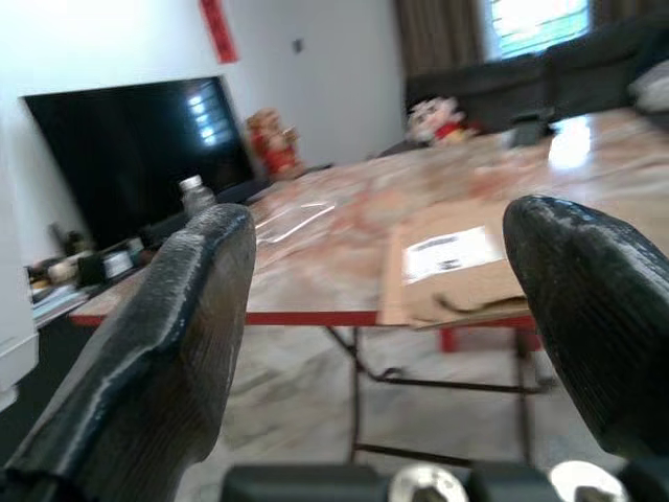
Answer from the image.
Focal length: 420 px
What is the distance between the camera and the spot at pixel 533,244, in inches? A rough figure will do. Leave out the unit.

3

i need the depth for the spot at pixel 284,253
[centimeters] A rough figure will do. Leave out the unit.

58

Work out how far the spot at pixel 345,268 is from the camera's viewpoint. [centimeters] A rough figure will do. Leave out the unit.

47

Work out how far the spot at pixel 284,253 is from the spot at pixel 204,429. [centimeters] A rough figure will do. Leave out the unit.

51

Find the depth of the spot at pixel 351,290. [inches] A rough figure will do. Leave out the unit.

16

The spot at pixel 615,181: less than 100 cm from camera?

Yes.

